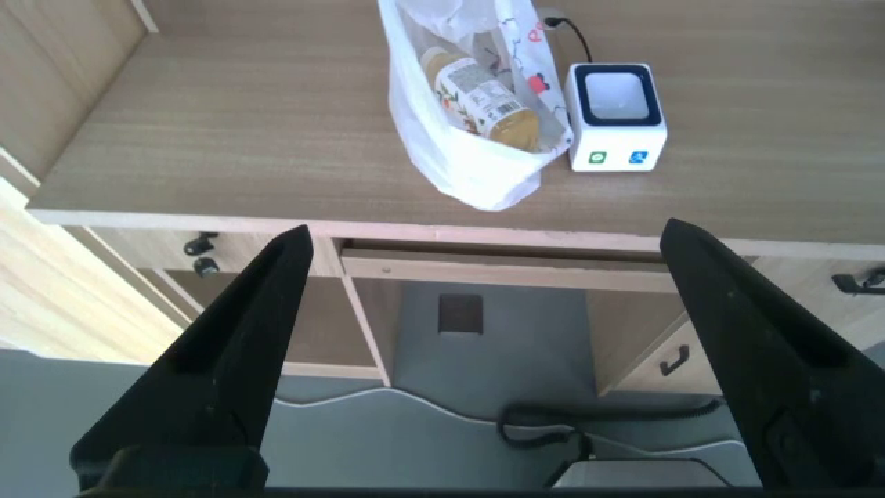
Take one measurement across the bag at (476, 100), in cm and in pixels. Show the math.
Real size ~ 19.1 cm
Edges: (391, 110), (561, 92)
Apparent size = sqrt((561 - 391)**2 + (110 - 92)**2) = 171 px
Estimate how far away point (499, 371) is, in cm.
113.5
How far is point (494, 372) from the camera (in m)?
1.132
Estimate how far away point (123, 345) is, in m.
0.979
